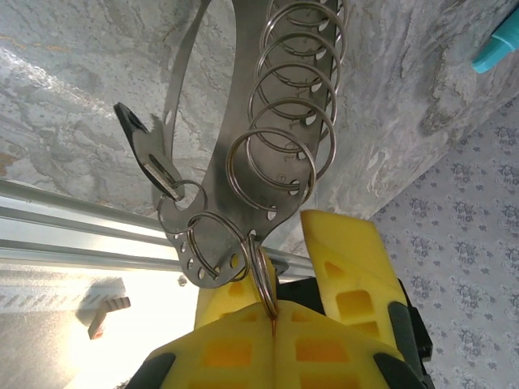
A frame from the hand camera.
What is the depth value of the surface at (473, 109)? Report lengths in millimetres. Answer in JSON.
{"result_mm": 524}
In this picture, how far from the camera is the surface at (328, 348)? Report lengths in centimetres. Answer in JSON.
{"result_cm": 6.5}
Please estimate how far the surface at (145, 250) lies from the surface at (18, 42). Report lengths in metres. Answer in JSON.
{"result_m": 0.217}
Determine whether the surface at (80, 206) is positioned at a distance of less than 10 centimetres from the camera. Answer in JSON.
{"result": false}
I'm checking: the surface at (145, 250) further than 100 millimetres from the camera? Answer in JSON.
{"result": true}
